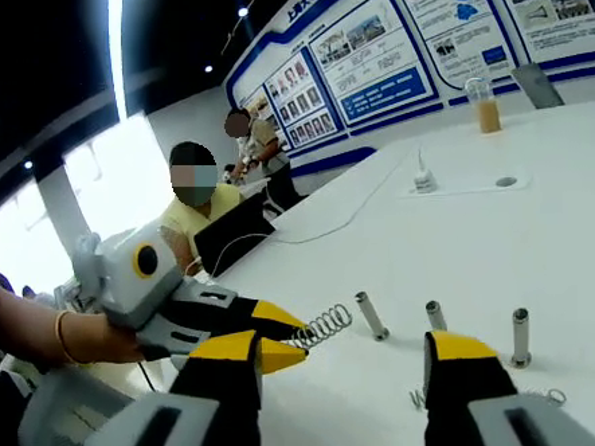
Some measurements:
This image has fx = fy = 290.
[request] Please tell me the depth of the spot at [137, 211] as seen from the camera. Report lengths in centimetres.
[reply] Close to 416.9 cm.
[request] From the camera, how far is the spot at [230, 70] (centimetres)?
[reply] It's 420.3 cm away.
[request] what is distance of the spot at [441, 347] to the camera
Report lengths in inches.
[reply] Around 3.2 in.
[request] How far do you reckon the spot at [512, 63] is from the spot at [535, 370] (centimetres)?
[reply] That's roughly 214.2 cm.
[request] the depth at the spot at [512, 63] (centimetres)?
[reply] Roughly 131.0 cm.
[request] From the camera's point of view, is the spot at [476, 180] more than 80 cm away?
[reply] No
